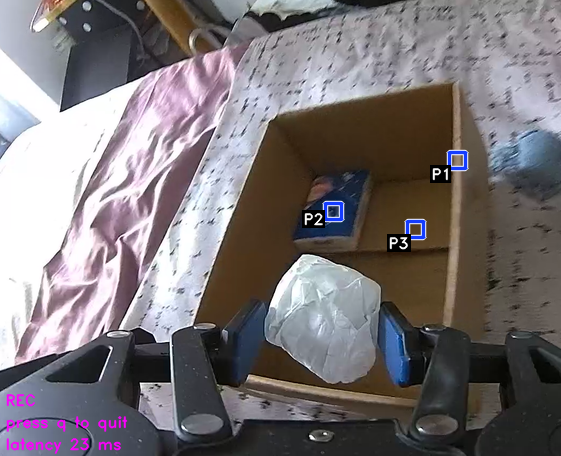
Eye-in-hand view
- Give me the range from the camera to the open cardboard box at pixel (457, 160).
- Relative to the camera, the open cardboard box at pixel (457, 160) sits at a depth of 20.0 centimetres.
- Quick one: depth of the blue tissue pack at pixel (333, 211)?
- In this image, the depth of the blue tissue pack at pixel (333, 211) is roughly 31.6 centimetres.
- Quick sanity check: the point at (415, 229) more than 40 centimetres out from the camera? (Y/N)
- N
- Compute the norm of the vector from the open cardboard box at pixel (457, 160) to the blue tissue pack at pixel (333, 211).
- The distance of the open cardboard box at pixel (457, 160) from the blue tissue pack at pixel (333, 211) is about 13.0 centimetres.
